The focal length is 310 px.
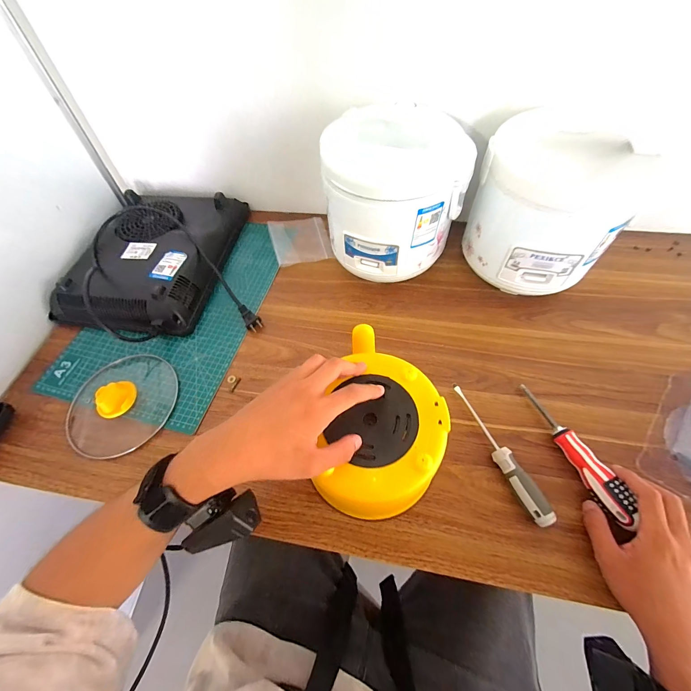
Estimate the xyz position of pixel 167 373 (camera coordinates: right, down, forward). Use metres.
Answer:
(-0.283, 0.045, 0.491)

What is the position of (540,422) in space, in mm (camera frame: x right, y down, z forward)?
(258, 102, 408)

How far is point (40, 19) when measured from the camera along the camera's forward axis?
0.480 meters

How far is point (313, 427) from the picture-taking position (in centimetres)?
26.3

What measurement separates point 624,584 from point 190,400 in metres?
0.550

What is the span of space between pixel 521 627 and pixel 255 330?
58.8 centimetres

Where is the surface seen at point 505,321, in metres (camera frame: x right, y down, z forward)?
(0.260, -0.039, 0.498)

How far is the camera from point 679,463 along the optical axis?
36.9cm

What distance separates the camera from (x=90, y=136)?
0.593 metres

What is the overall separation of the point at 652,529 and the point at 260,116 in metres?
0.820

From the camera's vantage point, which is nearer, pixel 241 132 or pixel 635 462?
pixel 635 462

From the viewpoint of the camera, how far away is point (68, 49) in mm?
520

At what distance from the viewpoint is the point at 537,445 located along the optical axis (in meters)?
0.399

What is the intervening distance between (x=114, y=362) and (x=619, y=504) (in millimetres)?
708

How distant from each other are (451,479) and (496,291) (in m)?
0.328

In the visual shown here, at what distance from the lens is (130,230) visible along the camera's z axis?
1.984ft

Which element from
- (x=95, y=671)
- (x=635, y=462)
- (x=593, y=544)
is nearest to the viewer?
(x=95, y=671)

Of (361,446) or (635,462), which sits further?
(635,462)

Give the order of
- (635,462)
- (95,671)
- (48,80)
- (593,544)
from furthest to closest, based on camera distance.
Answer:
(48,80) > (635,462) > (593,544) > (95,671)

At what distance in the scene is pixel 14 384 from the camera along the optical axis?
1.693 feet

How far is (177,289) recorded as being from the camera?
52.3 cm

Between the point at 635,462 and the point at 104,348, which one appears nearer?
the point at 635,462

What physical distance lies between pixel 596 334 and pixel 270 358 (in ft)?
1.695
